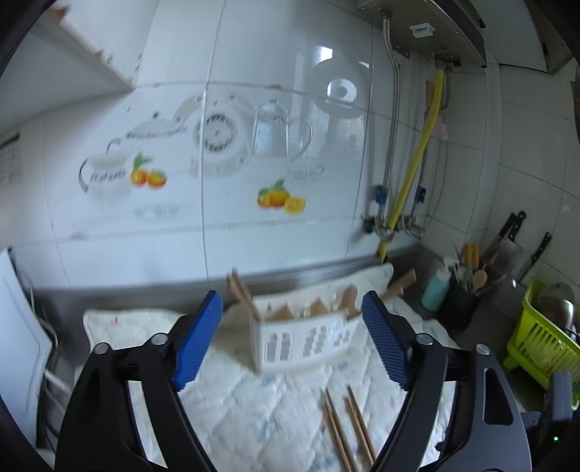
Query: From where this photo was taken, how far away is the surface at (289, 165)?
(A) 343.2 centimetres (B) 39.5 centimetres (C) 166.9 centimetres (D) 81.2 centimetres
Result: B
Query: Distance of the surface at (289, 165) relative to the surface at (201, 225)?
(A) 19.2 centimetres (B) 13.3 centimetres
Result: A
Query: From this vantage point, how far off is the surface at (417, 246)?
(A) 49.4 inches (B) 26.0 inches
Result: B
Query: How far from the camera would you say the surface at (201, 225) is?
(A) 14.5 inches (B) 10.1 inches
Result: A
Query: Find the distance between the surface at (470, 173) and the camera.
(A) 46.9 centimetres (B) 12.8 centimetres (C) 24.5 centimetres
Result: A
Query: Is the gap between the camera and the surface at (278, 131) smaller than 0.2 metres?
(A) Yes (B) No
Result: B
